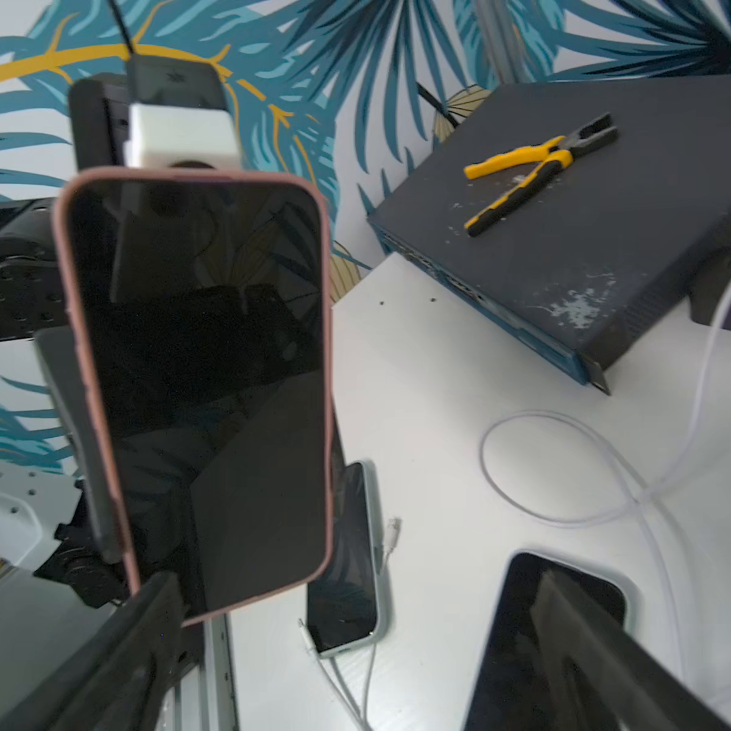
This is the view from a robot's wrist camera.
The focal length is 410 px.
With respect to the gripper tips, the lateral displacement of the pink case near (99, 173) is 6.5 cm left.
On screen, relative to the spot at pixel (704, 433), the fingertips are lower.
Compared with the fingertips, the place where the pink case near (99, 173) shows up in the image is higher.
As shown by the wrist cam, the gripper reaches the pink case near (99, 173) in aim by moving up.
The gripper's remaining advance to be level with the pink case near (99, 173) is 4.7 cm.
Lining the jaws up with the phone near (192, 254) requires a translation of 4.7 cm left and 6.1 cm up.
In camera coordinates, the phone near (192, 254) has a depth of 11.5 cm.
